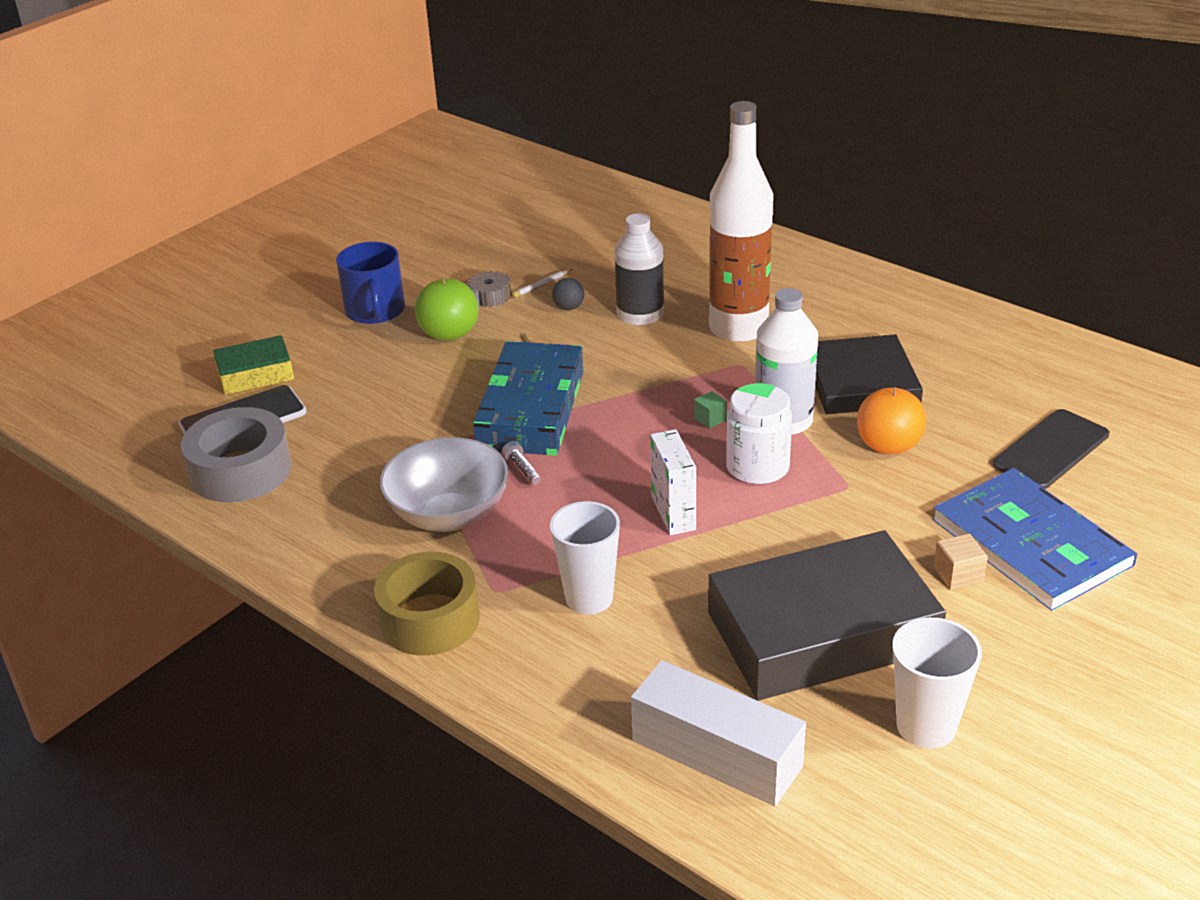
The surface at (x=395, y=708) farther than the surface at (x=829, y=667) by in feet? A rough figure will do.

3 ft

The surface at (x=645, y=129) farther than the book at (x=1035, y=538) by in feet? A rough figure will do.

8 ft

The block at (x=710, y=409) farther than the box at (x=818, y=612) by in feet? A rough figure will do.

1 ft

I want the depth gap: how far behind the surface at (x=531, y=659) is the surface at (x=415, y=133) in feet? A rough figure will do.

3 ft

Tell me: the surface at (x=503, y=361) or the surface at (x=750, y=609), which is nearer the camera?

the surface at (x=750, y=609)

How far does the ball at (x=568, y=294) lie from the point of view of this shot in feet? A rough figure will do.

6 ft

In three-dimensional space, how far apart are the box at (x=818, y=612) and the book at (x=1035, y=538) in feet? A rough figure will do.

1 ft

